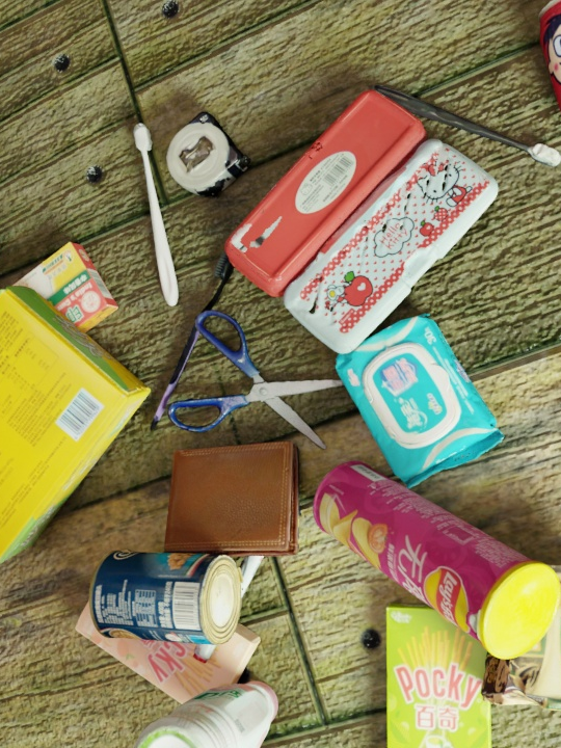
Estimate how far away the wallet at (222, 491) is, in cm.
84.7
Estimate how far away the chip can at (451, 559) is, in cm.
72.9
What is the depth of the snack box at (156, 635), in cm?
87.1
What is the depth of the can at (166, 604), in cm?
81.1
